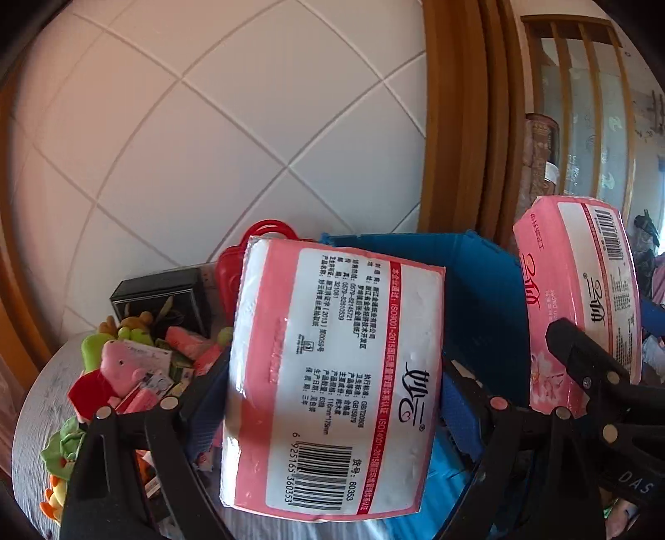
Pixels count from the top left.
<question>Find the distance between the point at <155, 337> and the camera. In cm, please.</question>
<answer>It's 56.7 centimeters away.</answer>
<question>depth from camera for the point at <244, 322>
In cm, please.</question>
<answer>I'd estimate 9.6 centimeters.</answer>
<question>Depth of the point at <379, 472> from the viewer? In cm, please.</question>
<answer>7.9 centimeters or so.</answer>
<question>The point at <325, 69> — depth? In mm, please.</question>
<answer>Roughly 561 millimeters from the viewpoint.</answer>
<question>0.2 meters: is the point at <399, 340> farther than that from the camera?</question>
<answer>no</answer>
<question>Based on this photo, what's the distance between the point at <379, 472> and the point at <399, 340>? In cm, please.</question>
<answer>5.6 centimeters or so.</answer>
